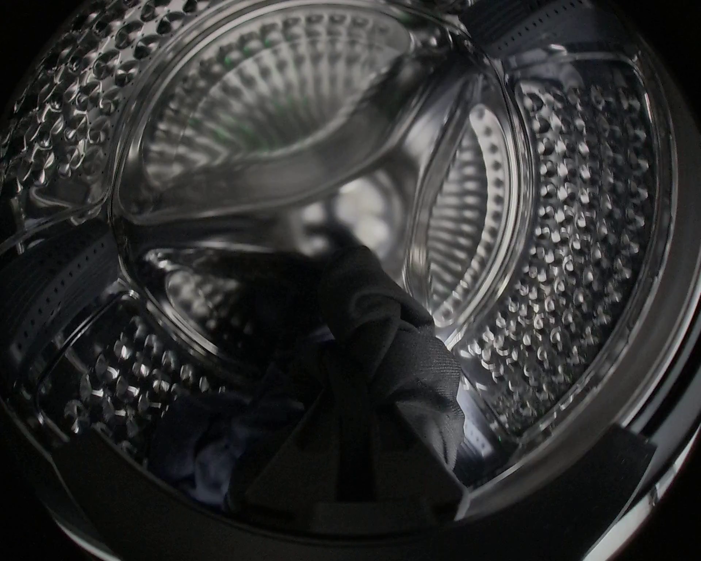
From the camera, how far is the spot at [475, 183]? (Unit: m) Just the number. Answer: 0.179
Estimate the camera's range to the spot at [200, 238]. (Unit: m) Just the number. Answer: 0.148
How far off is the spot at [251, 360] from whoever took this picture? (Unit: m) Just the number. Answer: 0.239
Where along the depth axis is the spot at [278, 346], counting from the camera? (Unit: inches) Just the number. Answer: 9.1
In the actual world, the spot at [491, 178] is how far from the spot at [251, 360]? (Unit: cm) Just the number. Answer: 39.7
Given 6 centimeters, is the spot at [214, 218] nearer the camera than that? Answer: No.
